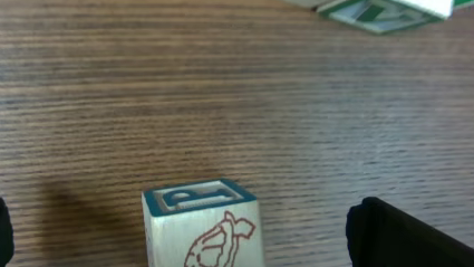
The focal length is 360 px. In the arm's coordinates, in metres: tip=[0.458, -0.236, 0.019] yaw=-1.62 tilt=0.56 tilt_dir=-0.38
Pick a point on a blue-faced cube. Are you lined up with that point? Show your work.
Blue-faced cube: at (201, 216)
Going straight down, the gripper lands at: (182, 217)
Gap right in the image ≈ 0.005 m
Gap up in the image ≈ 0.000 m
Image right, in the arm's axes = (cos(yaw), sin(yaw)) = (cos(-1.62), sin(-1.62)) = (-0.049, -0.999)
Image up, in the arm's axes = (-sin(yaw), cos(yaw)) = (0.999, -0.049)
Move = gap right * image right + gap up * image up = 0.005 * (-0.049, -0.999) + 0.000 * (0.999, -0.049) = (0.000, -0.005) m
Goal = tip + move = (0.458, -0.236) + (0.000, -0.005) = (0.458, -0.241) m
Length of the move = sqrt(0.000^2 + (-0.005)^2) = 0.005 m
Lined up (within 0.02 m)? 0.005 < 0.02, so yes
